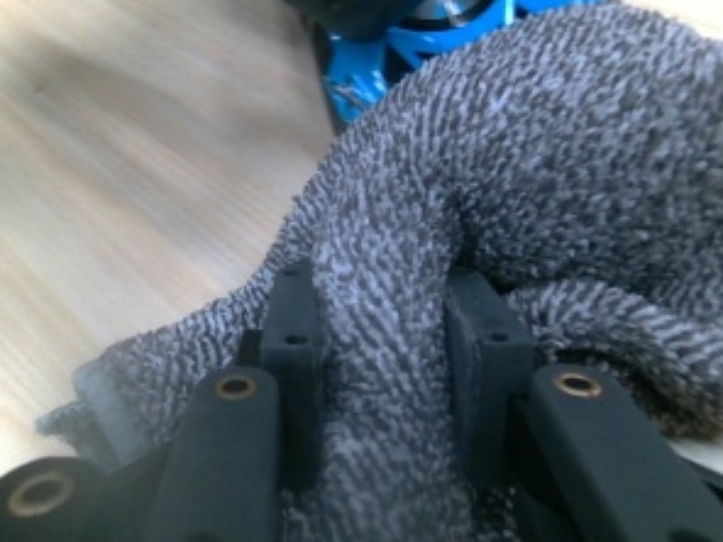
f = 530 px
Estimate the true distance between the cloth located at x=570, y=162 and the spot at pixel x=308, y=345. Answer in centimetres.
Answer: Roughly 4.6 cm.
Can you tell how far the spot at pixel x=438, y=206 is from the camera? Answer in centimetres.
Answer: Roughly 8.3 cm.
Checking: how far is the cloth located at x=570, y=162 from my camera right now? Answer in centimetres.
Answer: Roughly 7.9 cm.
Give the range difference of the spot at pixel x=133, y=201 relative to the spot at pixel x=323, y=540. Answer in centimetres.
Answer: Roughly 8.0 cm.
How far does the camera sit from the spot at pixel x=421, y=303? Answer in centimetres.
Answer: Roughly 8.0 cm.
